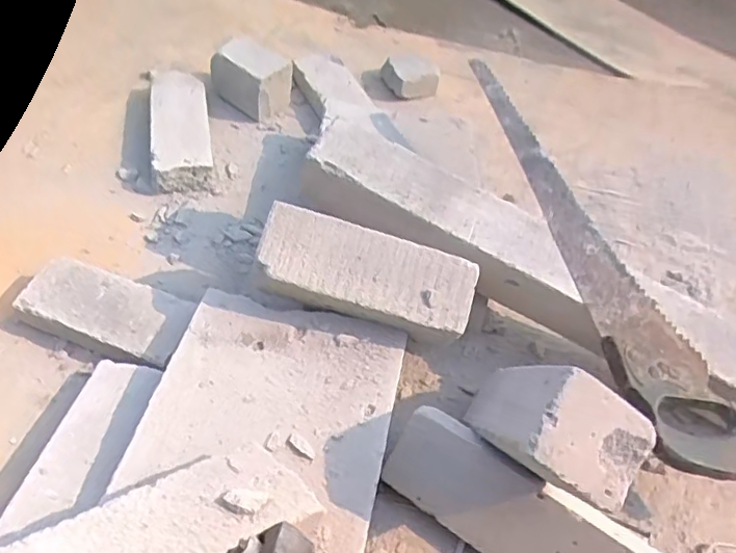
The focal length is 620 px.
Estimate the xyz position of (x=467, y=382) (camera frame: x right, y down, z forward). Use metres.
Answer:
(0.104, 0.110, 0.653)

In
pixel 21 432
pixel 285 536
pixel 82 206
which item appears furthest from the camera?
pixel 82 206

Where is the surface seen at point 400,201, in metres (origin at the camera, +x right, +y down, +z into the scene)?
(0.032, -0.074, 0.617)

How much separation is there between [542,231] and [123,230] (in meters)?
0.49

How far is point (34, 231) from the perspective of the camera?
748mm

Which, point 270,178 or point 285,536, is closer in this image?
point 285,536

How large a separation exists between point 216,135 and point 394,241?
0.44 m

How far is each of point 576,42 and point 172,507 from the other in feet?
4.22

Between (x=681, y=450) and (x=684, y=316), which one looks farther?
(x=684, y=316)

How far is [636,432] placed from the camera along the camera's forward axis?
410 millimetres

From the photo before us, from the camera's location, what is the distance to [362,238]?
0.57m

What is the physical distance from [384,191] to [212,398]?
254 millimetres

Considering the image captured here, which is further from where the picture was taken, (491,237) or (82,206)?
(82,206)

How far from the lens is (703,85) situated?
1182mm

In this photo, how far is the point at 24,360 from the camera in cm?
62.6

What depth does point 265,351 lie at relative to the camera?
57.0 cm

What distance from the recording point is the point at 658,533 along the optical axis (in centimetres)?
56.8

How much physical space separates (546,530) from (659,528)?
0.15 meters

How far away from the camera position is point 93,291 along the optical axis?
2.103 ft

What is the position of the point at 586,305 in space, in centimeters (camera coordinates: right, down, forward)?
(20.9, 2.7, 59.5)

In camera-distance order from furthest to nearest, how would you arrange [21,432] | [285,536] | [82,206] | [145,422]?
[82,206] > [21,432] > [145,422] > [285,536]

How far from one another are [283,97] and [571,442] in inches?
28.24

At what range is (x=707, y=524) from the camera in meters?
0.58
